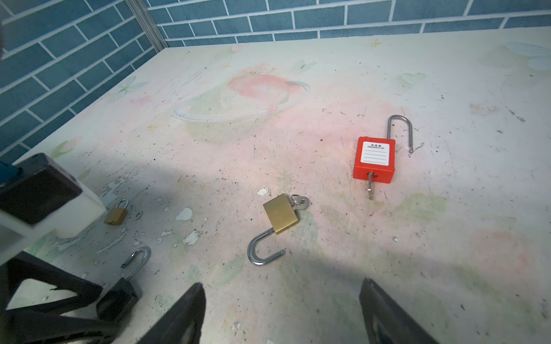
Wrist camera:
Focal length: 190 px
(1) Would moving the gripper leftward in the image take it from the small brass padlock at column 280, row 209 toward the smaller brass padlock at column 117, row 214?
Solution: yes
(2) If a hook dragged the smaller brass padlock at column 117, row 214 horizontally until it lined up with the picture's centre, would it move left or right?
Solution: right
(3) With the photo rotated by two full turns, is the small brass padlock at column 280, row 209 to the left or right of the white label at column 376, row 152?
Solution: left
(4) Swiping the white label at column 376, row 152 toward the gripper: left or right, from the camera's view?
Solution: left
